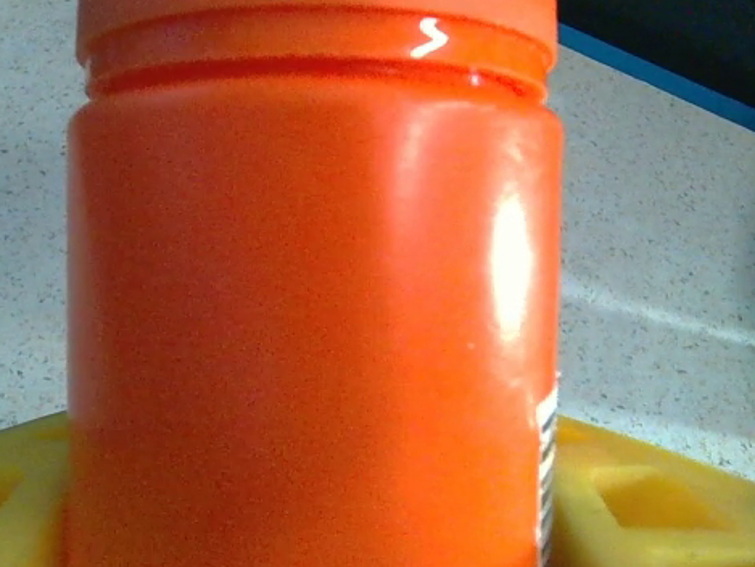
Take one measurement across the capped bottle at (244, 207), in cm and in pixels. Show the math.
True size ≈ 4.7 cm
Edge pixels: (67, 205), (558, 211)
Apparent size = √((558 - 67)² + (211 - 205)²) = 491 px
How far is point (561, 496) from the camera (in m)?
0.06
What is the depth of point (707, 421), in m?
0.35
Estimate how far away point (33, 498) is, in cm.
6.1
